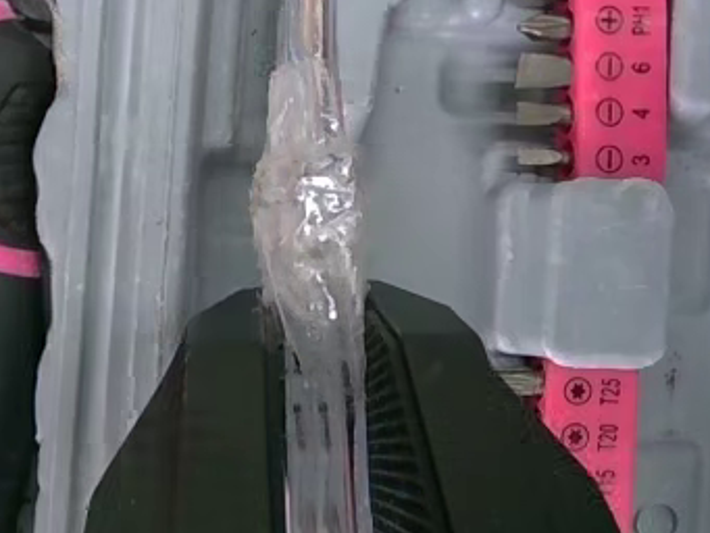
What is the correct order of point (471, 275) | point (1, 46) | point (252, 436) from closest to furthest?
point (252, 436)
point (1, 46)
point (471, 275)

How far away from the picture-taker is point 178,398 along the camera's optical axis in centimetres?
7.3

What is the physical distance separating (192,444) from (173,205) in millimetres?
69

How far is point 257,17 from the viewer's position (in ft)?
0.441

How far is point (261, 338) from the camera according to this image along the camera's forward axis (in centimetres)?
8.2

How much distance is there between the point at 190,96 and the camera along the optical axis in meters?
0.128

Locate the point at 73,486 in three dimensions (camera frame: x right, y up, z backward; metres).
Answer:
(-0.045, -0.036, -0.128)

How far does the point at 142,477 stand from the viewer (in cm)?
6.5

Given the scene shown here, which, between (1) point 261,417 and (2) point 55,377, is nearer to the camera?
(1) point 261,417

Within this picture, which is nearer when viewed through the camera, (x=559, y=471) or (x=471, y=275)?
(x=559, y=471)

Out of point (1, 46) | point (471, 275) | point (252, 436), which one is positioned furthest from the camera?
point (471, 275)

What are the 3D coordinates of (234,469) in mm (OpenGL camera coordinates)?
(-10, -16, -64)

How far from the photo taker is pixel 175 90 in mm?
128

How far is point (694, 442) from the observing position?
157 millimetres

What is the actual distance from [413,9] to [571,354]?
0.209 feet

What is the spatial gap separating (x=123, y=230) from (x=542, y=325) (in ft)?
0.228

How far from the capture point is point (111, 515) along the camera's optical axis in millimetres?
62

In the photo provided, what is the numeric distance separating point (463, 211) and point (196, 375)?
0.081 meters

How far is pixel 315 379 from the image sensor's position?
86mm

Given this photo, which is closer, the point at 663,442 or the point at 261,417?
the point at 261,417

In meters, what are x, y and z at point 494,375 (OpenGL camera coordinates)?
(0.012, -0.010, -0.076)

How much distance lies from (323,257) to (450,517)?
0.034m

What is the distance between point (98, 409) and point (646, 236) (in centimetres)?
9.3
